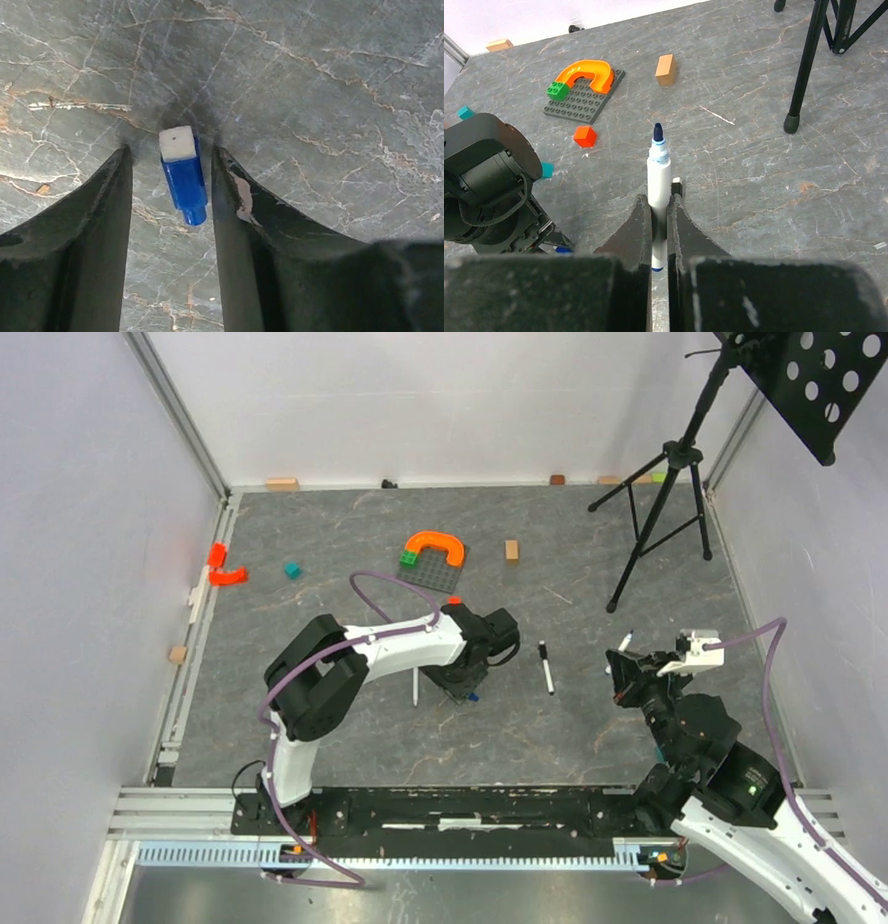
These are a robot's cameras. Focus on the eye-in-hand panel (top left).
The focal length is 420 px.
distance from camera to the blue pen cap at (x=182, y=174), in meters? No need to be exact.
0.14m
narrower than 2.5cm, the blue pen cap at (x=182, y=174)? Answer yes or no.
yes
